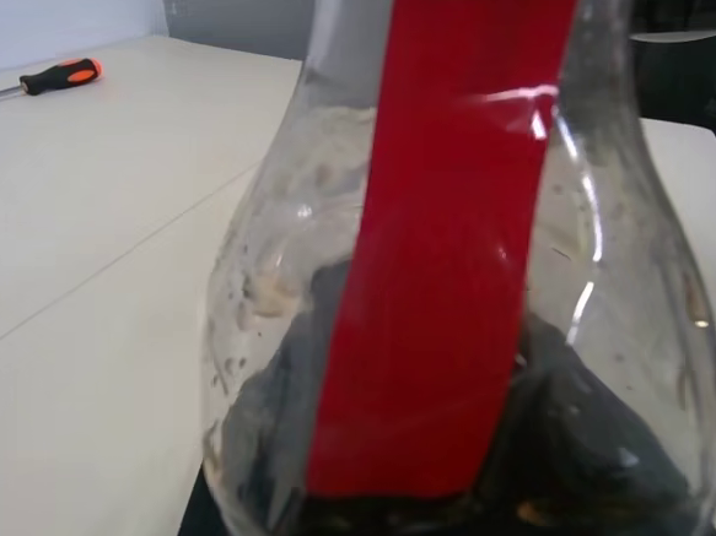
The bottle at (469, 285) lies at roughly 67 mm from the camera.
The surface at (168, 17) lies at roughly 834 mm from the camera.
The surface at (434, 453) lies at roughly 66 mm from the camera.
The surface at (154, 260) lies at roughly 301 mm from the camera.
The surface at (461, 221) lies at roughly 68 mm from the camera.
